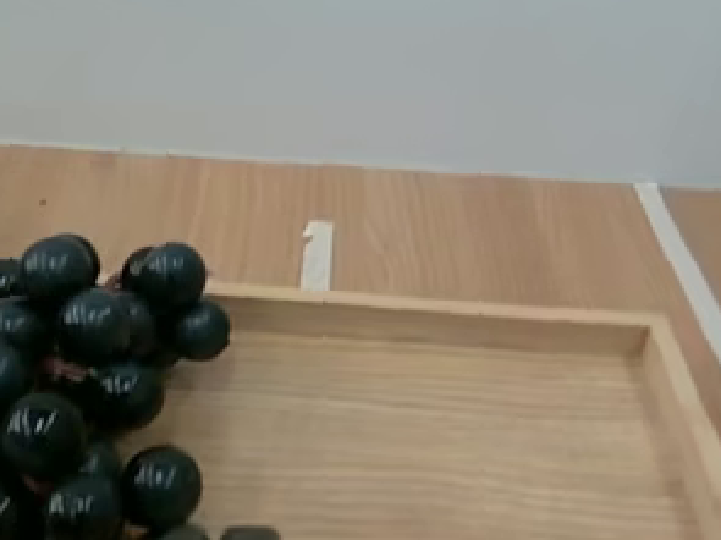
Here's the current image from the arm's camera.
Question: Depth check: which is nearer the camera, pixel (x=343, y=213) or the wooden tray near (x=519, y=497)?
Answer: the wooden tray near (x=519, y=497)

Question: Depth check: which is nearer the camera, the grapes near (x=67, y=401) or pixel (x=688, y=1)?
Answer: the grapes near (x=67, y=401)

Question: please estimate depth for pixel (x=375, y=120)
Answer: 48.0cm

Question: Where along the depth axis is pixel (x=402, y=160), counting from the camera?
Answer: 49.1cm

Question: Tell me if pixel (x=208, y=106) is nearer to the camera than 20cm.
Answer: no

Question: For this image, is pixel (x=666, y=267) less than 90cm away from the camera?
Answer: yes

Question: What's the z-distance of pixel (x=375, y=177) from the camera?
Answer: 48.1cm

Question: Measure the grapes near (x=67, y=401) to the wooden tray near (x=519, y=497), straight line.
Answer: 14.0cm

